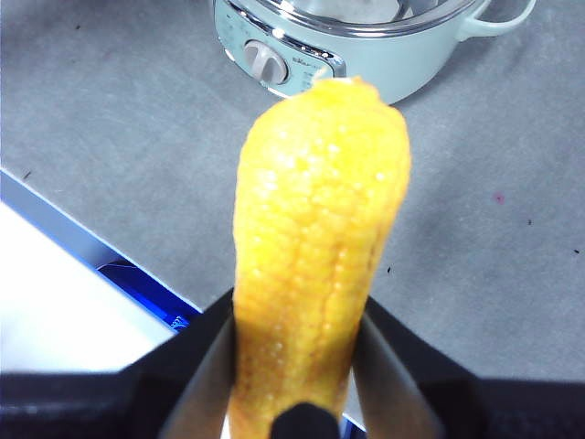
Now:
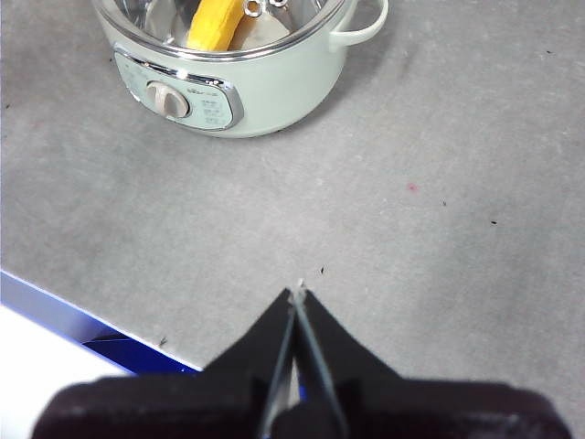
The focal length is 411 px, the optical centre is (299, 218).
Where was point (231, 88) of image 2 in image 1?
[341, 64]
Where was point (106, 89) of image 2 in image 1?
[186, 26]
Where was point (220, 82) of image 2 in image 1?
[330, 56]
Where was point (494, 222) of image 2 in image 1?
[576, 251]
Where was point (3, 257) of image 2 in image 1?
[61, 195]
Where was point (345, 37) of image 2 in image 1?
[480, 27]
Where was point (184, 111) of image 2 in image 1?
[280, 78]
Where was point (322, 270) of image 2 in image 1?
[388, 270]
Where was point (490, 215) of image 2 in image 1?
[573, 243]
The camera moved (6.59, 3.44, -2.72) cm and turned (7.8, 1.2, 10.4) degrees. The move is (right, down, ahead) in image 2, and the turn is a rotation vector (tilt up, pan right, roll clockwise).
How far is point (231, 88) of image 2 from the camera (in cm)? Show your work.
In image 1: (341, 64)
Lens distortion: small
Without the rotation = (341, 64) rotated by (-7.8, -1.2, -10.4) degrees = (308, 121)
Parallax in x = 308 − 231 = 77 px
Pixels from centre = 308 − 299 = 9 px
Depth = (focal length × move right − pixels from centre × move ahead) / parallax = (411 × 6.59 − 9 × (-2.72)) / 77 = (2708.49 − (-24.48)) / 77 = 2732.97 / 77 = 35.5 cm
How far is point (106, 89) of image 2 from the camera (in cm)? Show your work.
In image 1: (186, 26)
Lens distortion: small
Without the rotation = (186, 26) rotated by (-7.8, -1.2, -10.4) degrees = (156, 112)
Parallax in x = 156 − 106 = 50 px
Pixels from centre = 156 − 299 = -143 px
Depth = (focal length × move right − pixels from centre × move ahead) / parallax = (411 × 6.59 − (-143) × (-2.72)) / 50 = (2708.49 − 388.96) / 50 = 2319.53 / 50 = 46.4 cm
